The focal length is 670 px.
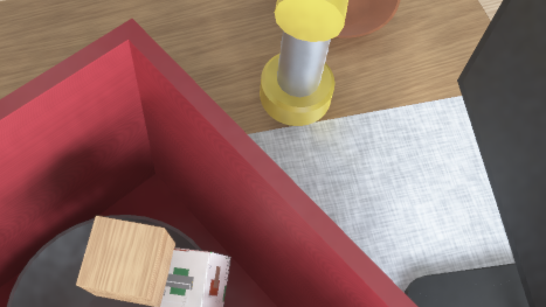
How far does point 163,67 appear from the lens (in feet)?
1.512

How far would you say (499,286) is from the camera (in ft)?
2.051

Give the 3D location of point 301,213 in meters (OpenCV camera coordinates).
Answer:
(0.018, 0.037, 0.418)

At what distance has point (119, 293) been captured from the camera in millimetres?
449

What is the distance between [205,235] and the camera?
0.636 m

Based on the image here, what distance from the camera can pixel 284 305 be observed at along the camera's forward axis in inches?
23.03

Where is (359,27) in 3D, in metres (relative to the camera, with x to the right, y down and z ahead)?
(0.098, -0.142, 0.755)

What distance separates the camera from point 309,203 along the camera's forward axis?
0.422 m

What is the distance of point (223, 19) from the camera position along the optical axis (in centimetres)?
75.8

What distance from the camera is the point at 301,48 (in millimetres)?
605
